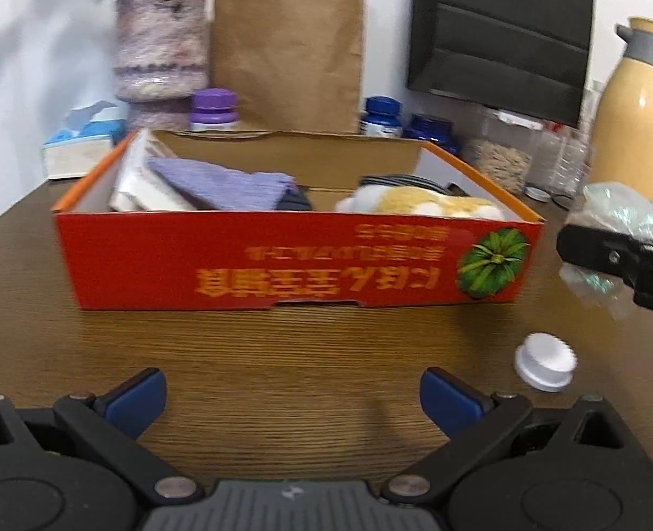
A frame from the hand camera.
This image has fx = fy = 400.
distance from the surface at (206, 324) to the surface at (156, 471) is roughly 17.5 centimeters
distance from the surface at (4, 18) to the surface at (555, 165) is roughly 103.4 centimeters
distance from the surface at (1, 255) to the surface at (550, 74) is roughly 68.6 centimeters
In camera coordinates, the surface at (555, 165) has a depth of 64.1 centimeters.
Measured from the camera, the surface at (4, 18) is 41.5 centimeters away.
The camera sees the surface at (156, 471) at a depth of 6.0 centimeters.
